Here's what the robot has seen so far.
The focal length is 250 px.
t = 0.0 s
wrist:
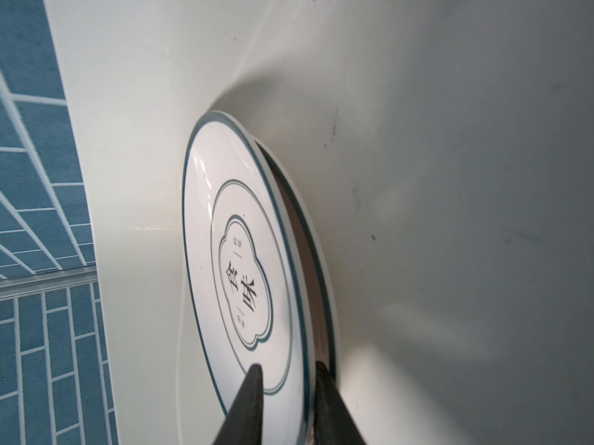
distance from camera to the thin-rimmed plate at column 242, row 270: 6 in
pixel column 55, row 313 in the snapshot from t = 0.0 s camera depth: 20 in
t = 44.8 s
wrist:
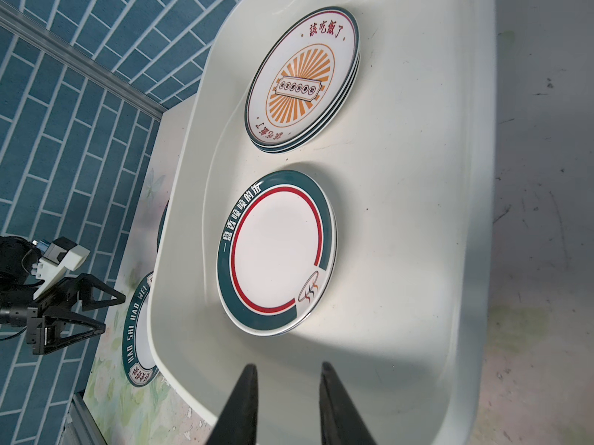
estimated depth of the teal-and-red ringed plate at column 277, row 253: 11 in
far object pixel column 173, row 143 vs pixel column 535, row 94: pixel column 173, row 143
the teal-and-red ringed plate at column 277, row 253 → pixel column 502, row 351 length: 8 in
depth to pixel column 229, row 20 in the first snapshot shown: 4 in
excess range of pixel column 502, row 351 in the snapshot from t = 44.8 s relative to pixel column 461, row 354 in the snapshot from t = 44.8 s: 2 in
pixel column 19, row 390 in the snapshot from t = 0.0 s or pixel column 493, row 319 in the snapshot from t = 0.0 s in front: pixel column 493, row 319 in the snapshot from t = 0.0 s
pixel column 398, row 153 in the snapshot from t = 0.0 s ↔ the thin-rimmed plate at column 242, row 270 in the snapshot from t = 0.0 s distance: 4 in
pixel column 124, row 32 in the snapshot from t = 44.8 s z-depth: 20 in
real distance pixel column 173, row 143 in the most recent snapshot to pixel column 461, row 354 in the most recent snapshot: 26 in
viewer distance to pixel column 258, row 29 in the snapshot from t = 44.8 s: 15 in
